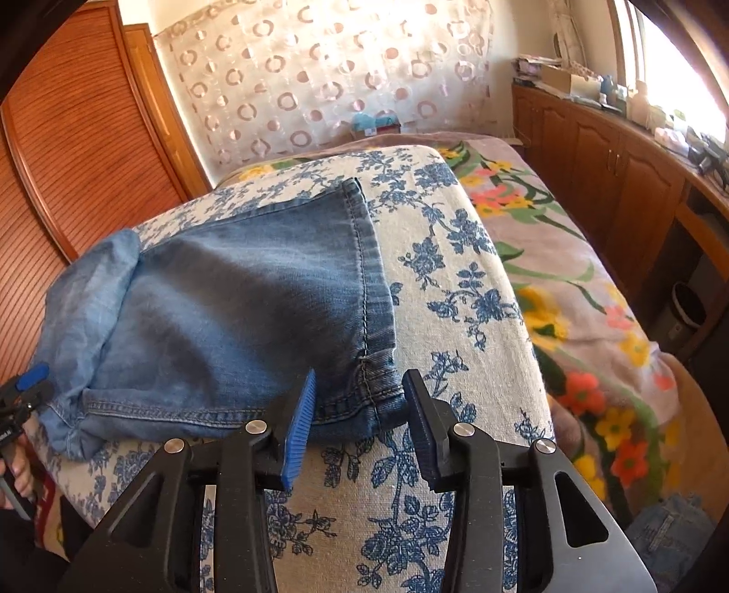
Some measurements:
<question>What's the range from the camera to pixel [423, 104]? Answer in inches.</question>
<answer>60</answer>
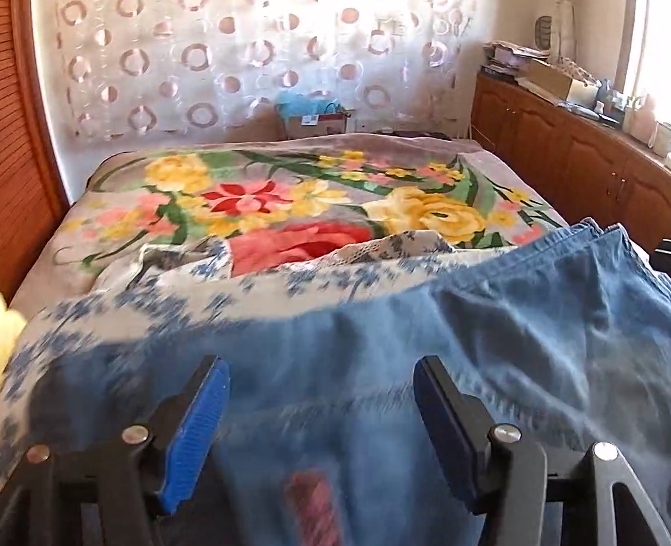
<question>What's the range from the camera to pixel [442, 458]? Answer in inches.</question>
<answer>3</answer>
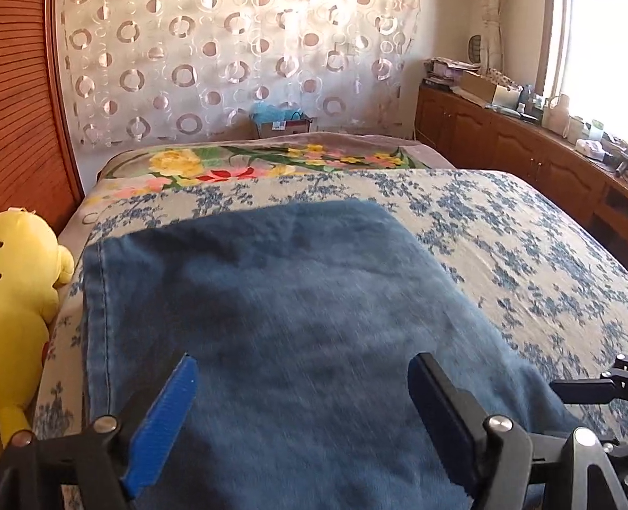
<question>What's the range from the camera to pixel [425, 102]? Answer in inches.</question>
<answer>81</answer>
